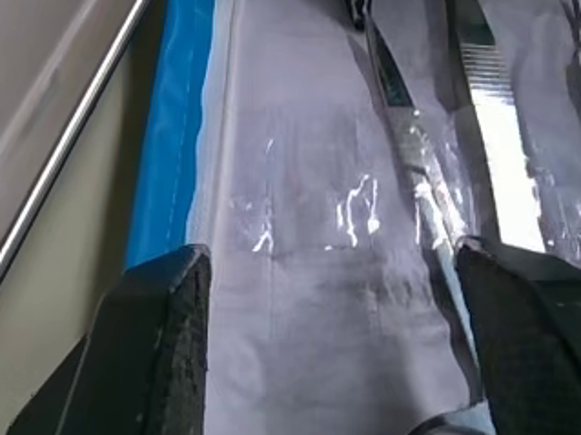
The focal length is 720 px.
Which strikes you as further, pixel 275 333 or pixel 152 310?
pixel 275 333

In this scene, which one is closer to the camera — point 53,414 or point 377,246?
point 53,414

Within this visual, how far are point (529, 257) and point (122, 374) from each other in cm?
5.0

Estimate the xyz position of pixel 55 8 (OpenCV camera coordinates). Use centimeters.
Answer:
(-6.2, -5.5, 18.4)

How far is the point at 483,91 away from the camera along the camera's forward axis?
149 millimetres

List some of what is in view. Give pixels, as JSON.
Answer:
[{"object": "ring-handled scissors", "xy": [474, 419]}]

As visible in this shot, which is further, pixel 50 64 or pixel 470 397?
pixel 50 64

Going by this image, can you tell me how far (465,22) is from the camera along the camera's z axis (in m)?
0.161

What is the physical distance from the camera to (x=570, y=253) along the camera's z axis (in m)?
0.130

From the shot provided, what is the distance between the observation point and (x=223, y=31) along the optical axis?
0.529 feet

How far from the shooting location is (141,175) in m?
0.136

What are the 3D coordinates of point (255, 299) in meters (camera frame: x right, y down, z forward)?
(-0.006, 0.014, 0.125)

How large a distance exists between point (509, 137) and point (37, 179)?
0.092m

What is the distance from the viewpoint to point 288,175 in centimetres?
14.1

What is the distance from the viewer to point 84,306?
130mm

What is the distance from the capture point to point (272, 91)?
155 millimetres

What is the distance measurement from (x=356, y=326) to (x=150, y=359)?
6.0cm
